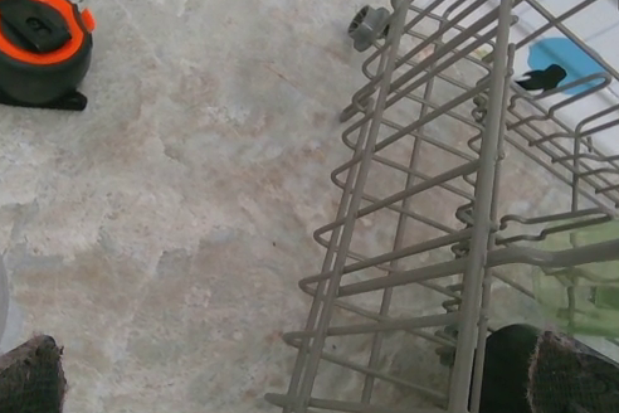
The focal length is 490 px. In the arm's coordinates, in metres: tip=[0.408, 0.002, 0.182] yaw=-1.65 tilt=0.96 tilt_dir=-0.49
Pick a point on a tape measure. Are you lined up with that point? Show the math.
Tape measure: pixel (29, 35)
Where the gripper would land if lowered vertically: (116, 375)
Offset right in the image ≈ -0.066 m
Offset up in the image ≈ 0.149 m
Image right, in the arm's axes = (cos(yaw), sin(yaw)) = (cos(-1.65), sin(-1.65)) = (-0.079, -0.997)
Image up, in the arm's axes = (-sin(yaw), cos(yaw)) = (0.997, -0.079)
Move = offset right × image right + offset up × image up = -0.066 × (-0.079, -0.997) + 0.149 × (0.997, -0.079) = (0.154, 0.054) m
Goal = tip + move = (0.408, 0.002) + (0.154, 0.054) = (0.562, 0.056) m
Distance to move = √(0.154² + 0.054²) = 0.163 m
Lined up (within 0.02 m)? 0.163 ≥ 0.02, so no
